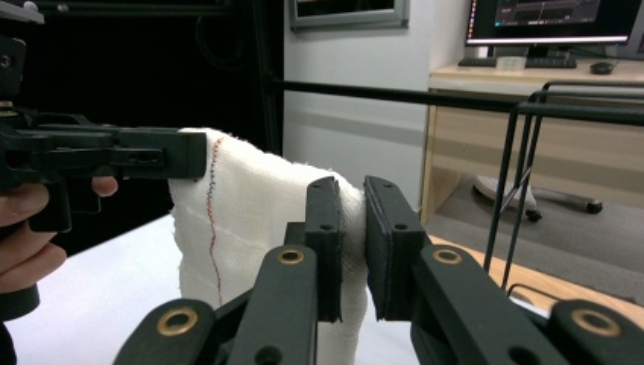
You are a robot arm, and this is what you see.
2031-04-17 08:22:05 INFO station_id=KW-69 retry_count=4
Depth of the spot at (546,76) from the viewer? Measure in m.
1.1 meters
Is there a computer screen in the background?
Yes, there is a screen on the desk at the upper right.
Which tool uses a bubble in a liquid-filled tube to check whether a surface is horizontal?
A spirit level
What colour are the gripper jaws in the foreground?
Black
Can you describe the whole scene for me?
A black gripper in the foreground pinches a piece of white fabric, while a hand at the left holds another black gripping tool at the fabric's other side. Behind them are a dark area, a pale panel and a desk with a monitor on it.
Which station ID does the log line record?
KW-69
